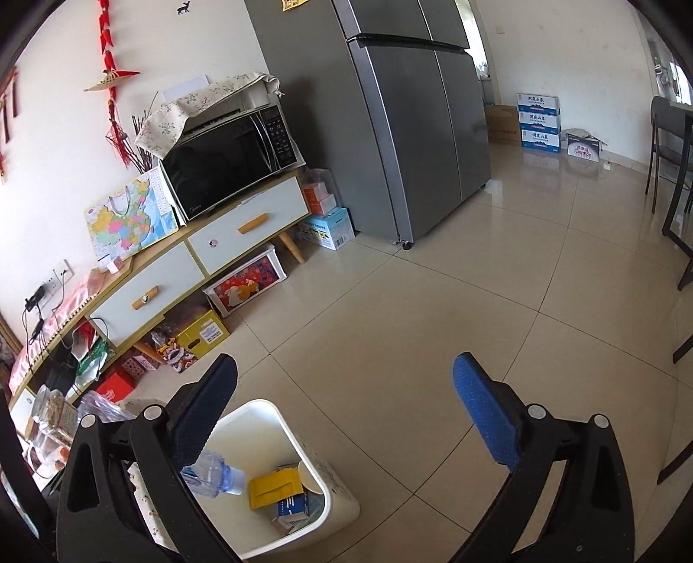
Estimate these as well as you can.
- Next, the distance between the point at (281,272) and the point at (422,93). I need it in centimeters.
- Estimated: 91.2 cm.
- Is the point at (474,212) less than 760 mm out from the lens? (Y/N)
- N
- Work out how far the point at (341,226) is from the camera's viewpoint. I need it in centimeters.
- About 117.5 cm from the camera.
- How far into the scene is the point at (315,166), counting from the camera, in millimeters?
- It's roughly 1128 mm from the lens.
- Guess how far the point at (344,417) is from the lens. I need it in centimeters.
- Maybe 58.6 cm.
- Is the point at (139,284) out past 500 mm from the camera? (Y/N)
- Y
